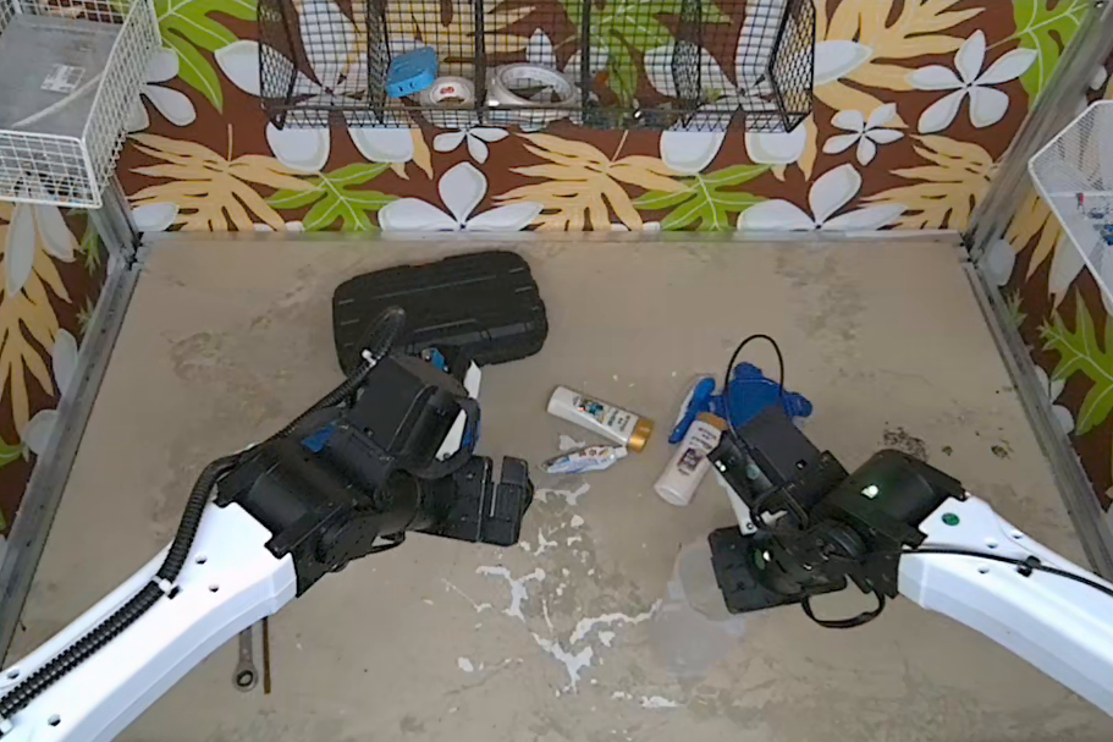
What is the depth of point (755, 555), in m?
0.705
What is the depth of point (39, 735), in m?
0.417
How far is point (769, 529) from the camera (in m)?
0.691
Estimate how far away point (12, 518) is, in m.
1.017
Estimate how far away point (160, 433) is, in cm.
103.7
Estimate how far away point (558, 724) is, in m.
0.840
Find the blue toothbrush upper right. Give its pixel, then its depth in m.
(701, 400), 1.056 m
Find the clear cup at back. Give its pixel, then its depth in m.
(656, 301), 1.149 m
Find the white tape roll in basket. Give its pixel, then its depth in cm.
(525, 78), 100.3 cm
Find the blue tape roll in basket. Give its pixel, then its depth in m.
(413, 70), 0.978 m
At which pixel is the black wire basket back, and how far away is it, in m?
(623, 31), 0.993 m
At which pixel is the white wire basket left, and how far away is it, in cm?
(28, 83), 87.1 cm
